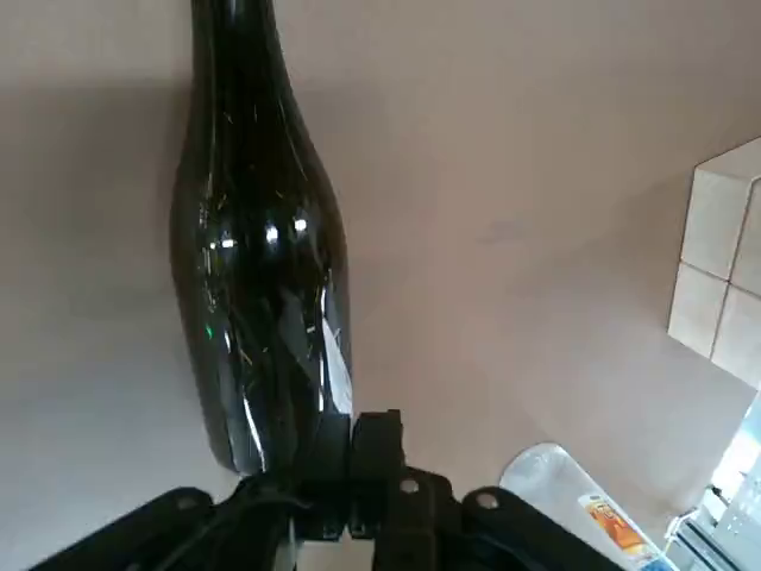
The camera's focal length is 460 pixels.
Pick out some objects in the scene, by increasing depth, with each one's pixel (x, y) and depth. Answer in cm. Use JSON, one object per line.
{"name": "dark glass bottle", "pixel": [258, 250], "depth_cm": 19.5}
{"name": "clear plastic container", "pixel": [545, 476], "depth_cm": 48.7}

